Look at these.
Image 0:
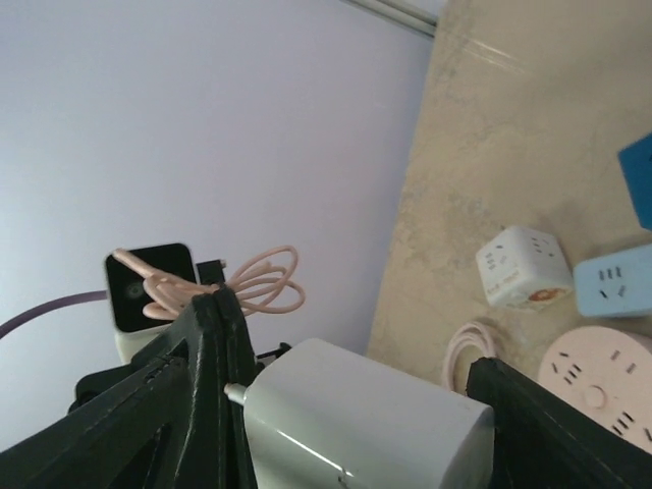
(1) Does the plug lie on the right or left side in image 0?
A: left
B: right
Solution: B
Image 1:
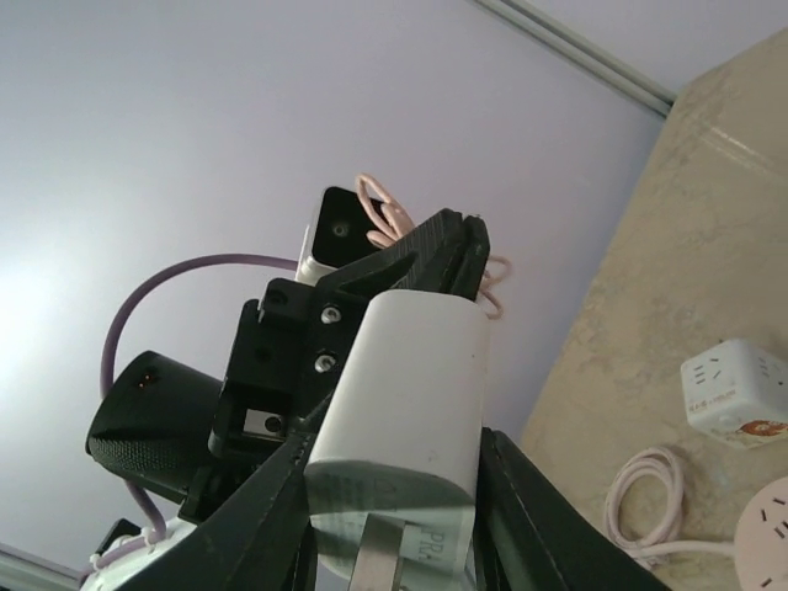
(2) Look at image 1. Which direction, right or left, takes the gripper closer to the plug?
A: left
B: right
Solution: B
